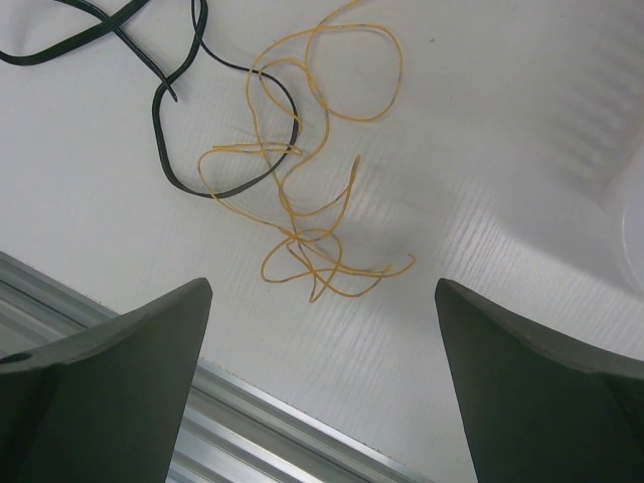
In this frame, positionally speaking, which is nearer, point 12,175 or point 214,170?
point 214,170

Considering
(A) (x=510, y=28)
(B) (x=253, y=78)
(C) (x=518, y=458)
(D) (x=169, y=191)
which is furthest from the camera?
(D) (x=169, y=191)

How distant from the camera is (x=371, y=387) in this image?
267mm

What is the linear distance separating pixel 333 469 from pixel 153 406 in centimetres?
22.1

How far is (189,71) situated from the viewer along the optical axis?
0.866ft

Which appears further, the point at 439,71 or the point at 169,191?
the point at 169,191

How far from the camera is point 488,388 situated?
0.10 m

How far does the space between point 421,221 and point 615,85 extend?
0.429 feet

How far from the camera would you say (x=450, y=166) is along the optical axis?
0.790ft

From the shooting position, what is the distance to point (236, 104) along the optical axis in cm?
26.1

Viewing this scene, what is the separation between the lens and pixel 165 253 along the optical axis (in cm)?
28.3

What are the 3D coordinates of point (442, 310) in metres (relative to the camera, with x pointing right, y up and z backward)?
(0.044, -0.023, -0.144)

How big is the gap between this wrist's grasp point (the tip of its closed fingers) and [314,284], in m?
0.12

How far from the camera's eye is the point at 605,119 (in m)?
0.22

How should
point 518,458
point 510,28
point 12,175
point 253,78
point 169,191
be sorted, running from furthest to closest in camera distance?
point 12,175, point 169,191, point 253,78, point 510,28, point 518,458

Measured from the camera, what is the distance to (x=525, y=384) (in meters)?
0.08

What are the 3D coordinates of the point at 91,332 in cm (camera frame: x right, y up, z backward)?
(-5.6, -2.1, -9.3)

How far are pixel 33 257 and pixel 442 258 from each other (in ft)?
1.01

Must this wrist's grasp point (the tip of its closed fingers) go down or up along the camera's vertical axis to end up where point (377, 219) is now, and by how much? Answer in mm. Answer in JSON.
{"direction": "up", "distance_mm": 35}

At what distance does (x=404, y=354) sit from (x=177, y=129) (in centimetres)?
21.7

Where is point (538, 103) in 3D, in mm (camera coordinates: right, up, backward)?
(126, 84, -228)

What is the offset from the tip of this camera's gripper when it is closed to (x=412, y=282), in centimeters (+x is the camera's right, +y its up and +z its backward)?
(5.9, -0.5, -10.4)

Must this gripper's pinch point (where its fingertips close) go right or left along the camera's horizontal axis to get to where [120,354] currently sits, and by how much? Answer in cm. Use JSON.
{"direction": "left", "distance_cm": 4.4}

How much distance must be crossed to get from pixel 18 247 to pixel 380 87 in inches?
11.86

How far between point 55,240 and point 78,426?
281 mm

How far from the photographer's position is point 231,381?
0.29 meters

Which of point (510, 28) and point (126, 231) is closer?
point (510, 28)
